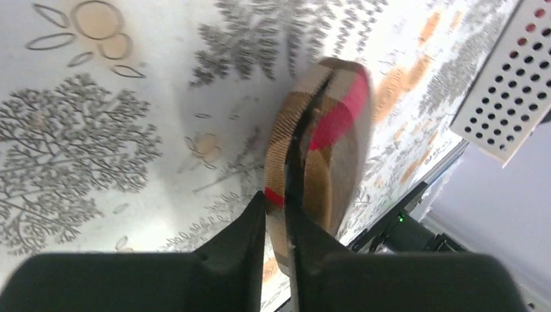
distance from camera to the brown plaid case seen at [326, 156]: 123 millimetres.
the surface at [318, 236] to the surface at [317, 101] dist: 51 millimetres.
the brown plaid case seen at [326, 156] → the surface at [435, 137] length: 347 millimetres.
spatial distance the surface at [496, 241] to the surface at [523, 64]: 532 millimetres.
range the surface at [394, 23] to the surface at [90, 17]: 159 millimetres.
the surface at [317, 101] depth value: 114 millimetres.
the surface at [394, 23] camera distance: 176 millimetres.
